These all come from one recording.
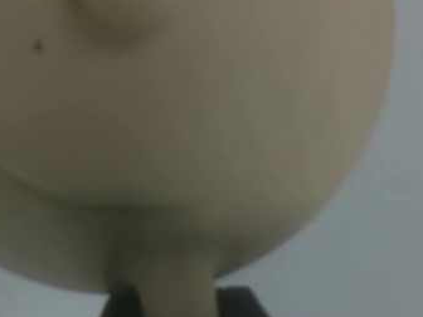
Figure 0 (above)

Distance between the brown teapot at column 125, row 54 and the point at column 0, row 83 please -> About 0.018 m.
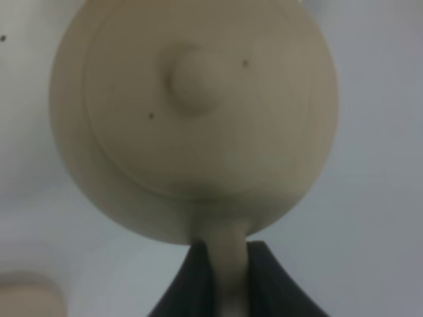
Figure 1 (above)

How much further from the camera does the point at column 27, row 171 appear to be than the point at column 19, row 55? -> About 0.028 m.
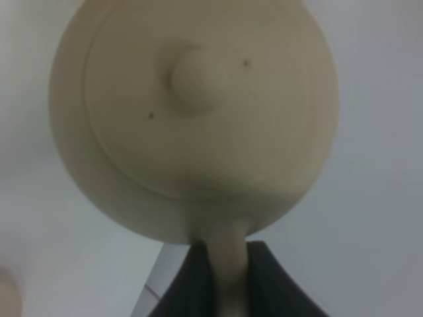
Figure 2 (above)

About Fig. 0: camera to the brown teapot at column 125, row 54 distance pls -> About 0.109 m.
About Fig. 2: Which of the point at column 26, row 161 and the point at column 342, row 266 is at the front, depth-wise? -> The point at column 26, row 161.
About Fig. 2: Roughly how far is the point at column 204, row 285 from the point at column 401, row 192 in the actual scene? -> About 0.276 m.
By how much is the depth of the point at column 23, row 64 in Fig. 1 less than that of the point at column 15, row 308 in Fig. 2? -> 0.095 m.
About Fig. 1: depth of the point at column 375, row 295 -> About 0.336 m.
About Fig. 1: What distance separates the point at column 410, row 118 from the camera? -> About 0.313 m.
